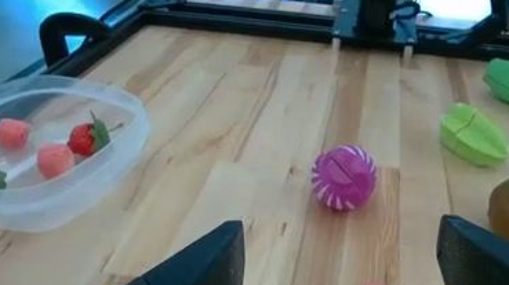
the pink striped ball left or right of hand: right
remaining gripper advance to the pink striped ball (centimetres): 24.3
